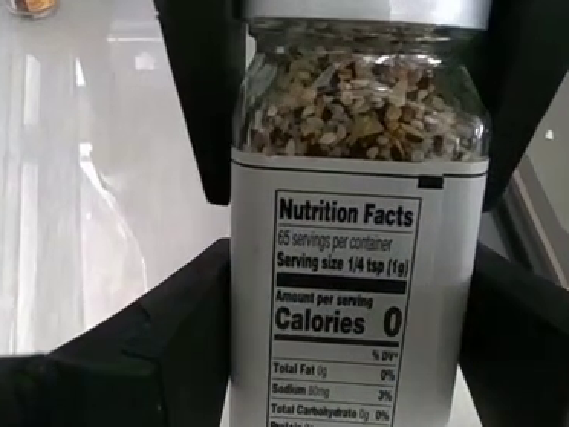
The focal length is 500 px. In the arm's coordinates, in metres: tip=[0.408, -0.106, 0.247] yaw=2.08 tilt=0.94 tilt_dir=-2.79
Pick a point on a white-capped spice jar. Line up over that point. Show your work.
White-capped spice jar: at (358, 126)
Where the gripper would land: (348, 257)
Error right in the image ≈ -0.010 m, ignoring height (the point only appears right of the landing spot because of the viewpoint)
Error up in the image ≈ 0.005 m
Image right, in the arm's axes = (cos(yaw), sin(yaw)) = (cos(2.08), sin(2.08)) = (-0.487, 0.873)
Image up, in the arm's axes = (-sin(yaw), cos(yaw)) = (-0.873, -0.487)
Move = error right × image right + error up × image up = -0.010 × (-0.487, 0.873) + 0.005 × (-0.873, -0.487) = (0.001, -0.011) m
Goal = tip + move = (0.408, -0.106) + (0.001, -0.011) = (0.409, -0.117) m
Length of the move = √(0.001² + (-0.011)²) = 0.011 m
Lined up to begin with (within 0.02 m)? 0.011 < 0.02, so yes
